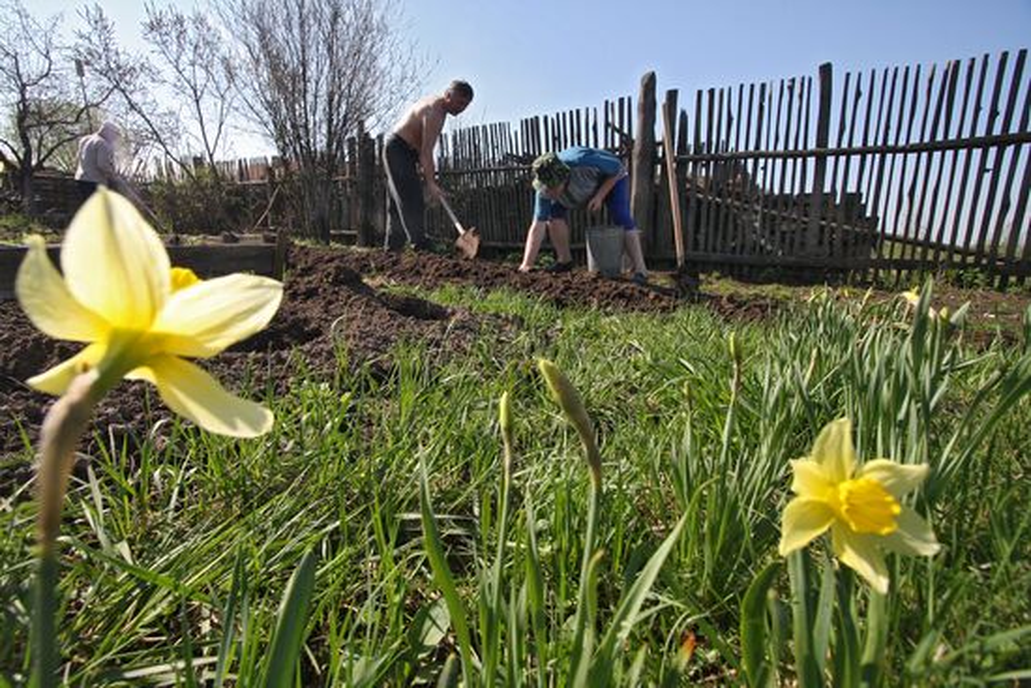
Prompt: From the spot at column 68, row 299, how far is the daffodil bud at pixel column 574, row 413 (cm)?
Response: 16.0 cm

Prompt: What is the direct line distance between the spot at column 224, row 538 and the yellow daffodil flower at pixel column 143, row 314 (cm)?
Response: 15.9 cm

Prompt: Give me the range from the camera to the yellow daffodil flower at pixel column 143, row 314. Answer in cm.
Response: 23.0 cm

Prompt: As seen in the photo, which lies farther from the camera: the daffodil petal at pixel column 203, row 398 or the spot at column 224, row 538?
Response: the spot at column 224, row 538

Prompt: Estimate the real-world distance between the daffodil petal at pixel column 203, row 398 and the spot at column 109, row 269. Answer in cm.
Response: 4.7 cm

